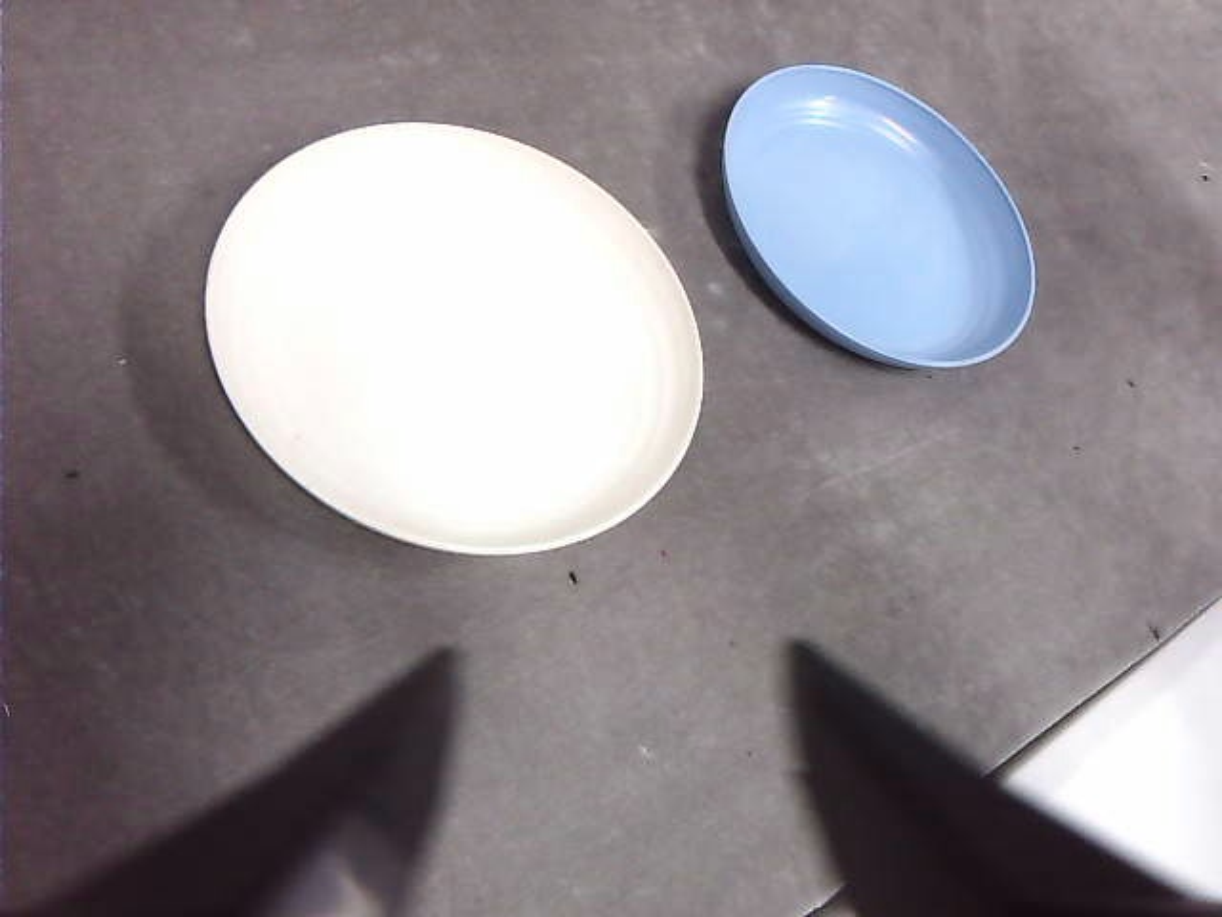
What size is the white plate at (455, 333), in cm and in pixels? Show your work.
True size ≈ 20.1 cm
Edges: (224, 224), (685, 455)
Size in pixels = √((685 - 224)² + (455 - 224)²) = 516 px
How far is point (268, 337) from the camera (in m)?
0.334
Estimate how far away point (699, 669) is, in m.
0.358
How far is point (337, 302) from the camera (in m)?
0.357
